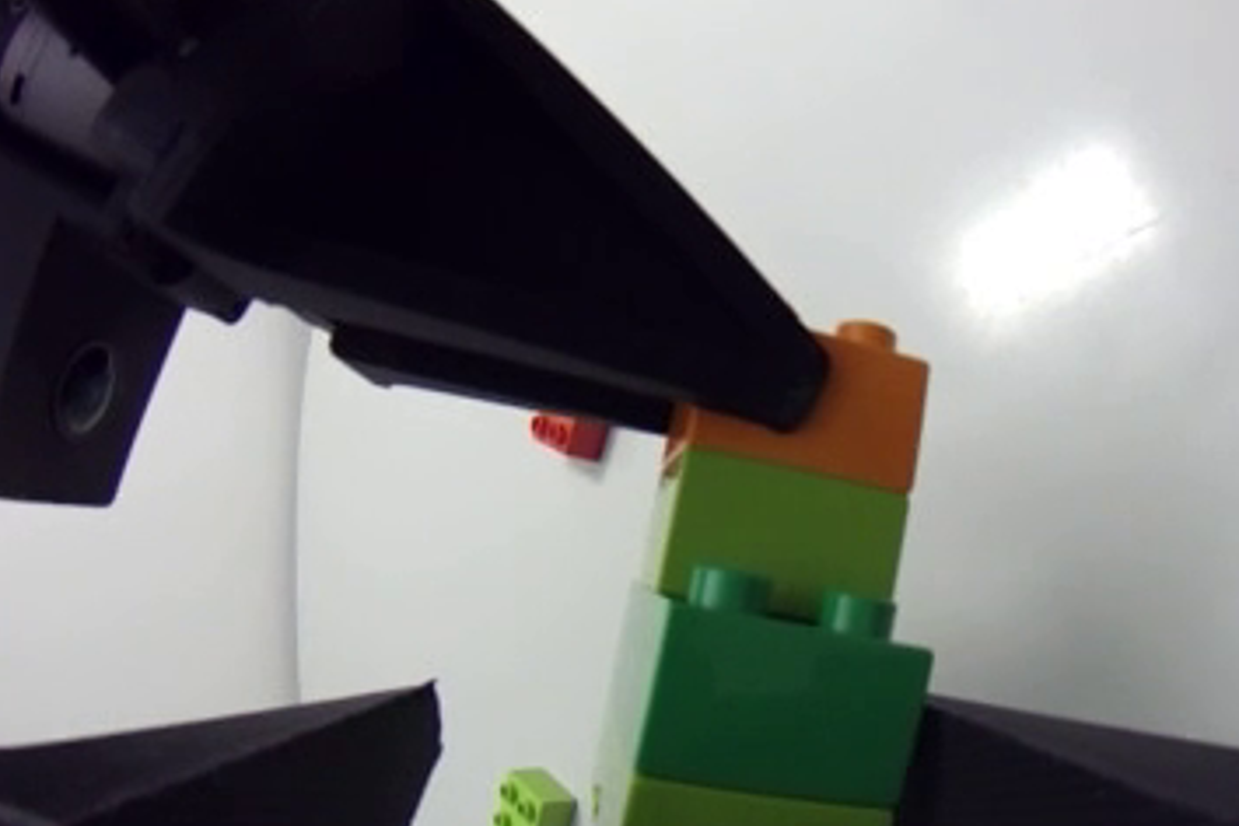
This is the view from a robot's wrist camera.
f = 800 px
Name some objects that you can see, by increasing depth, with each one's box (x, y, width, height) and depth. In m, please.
1. lime green toy brick: [606, 567, 325, 241]; 0.084 m
2. lime green toy brick: [648, 448, 258, 172]; 0.100 m
3. red toy brick: [532, 413, 77, 49]; 0.342 m

